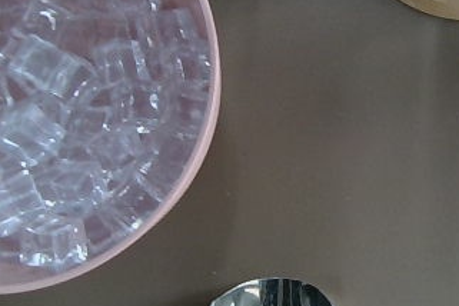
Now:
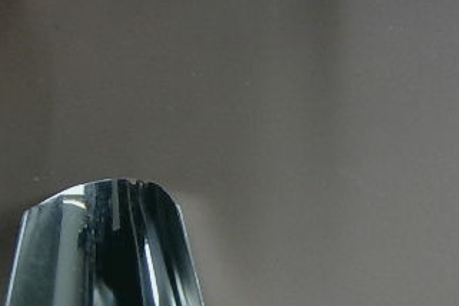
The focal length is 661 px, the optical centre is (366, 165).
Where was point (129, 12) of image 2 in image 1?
[303, 144]
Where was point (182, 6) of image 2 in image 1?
[345, 143]
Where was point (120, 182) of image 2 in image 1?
[285, 281]
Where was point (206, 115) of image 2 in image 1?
[356, 231]
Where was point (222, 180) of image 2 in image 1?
[364, 286]
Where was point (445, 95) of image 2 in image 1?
out of view
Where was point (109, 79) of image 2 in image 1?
[282, 196]
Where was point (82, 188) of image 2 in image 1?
[254, 283]
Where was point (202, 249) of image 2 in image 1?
out of view
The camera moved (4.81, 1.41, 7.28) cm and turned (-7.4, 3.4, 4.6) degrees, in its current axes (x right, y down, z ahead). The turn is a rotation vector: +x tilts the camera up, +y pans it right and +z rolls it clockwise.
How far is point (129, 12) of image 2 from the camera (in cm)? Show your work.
In image 1: (303, 144)
Lens distortion: small
Without the rotation = (303, 144) rotated by (7.4, -3.4, -4.6) degrees = (257, 64)
Shift in x = 257 - 129 = 128 px
Pixels from centre = 257 - 366 = -109 px
Depth = (focal length * move right - pixels from centre * move ahead) / shift = (661 * 4.81 - (-109) * 7.28) / 128 = (3179.41 - (-793.52)) / 128 = 3972.93 / 128 = 31.0 cm
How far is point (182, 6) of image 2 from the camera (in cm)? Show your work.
In image 1: (345, 143)
Lens distortion: small
Without the rotation = (345, 143) rotated by (7.4, -3.4, -4.6) degrees = (300, 60)
Shift in x = 300 - 182 = 118 px
Pixels from centre = 300 - 366 = -66 px
Depth = (focal length * move right - pixels from centre * move ahead) / shift = (661 * 4.81 - (-66) * 7.28) / 118 = (3179.41 - (-480.48)) / 118 = 3659.89 / 118 = 31.0 cm
